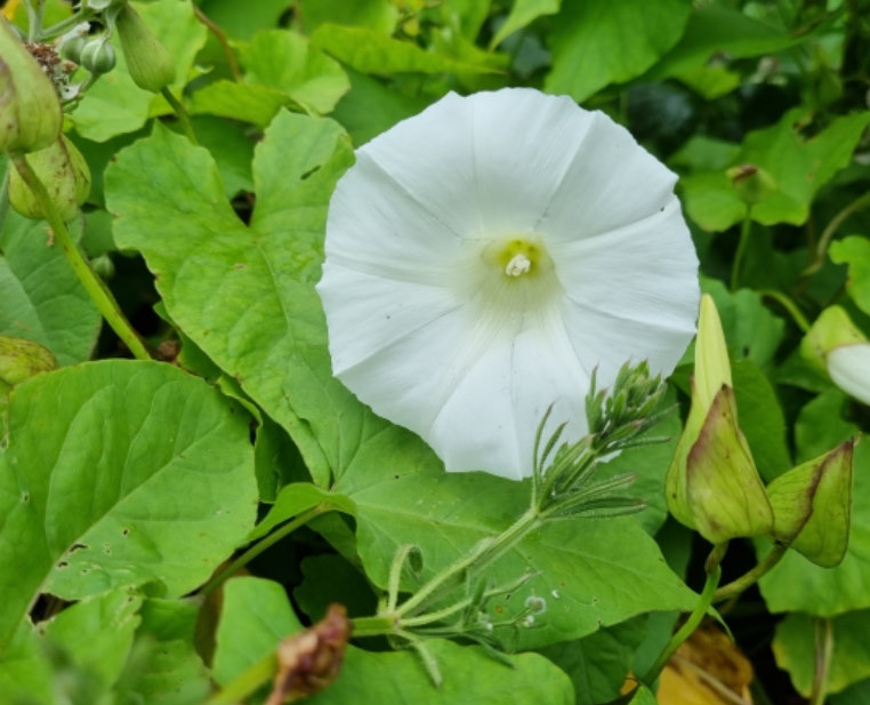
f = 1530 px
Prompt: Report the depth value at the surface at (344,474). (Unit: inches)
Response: ~10.8 in.

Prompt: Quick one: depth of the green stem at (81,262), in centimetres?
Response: ~27.0 cm.

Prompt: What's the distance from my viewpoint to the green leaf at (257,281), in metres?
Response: ~0.291 m.

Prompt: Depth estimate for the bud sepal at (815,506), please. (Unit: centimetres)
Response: ~25.2 cm.

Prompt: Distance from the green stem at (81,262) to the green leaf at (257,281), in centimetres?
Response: ~3.6 cm.

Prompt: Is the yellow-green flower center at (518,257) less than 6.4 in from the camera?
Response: No.

